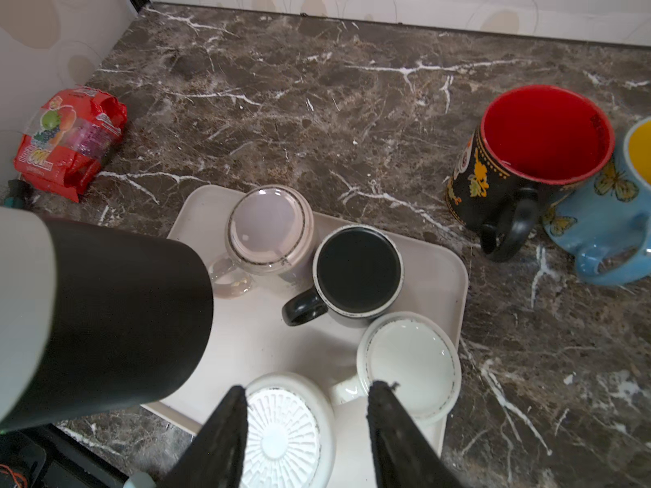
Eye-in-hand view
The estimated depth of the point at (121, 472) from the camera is 29.3 cm.
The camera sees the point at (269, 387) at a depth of 22.3 cm.
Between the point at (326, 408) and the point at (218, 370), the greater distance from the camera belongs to the point at (218, 370).
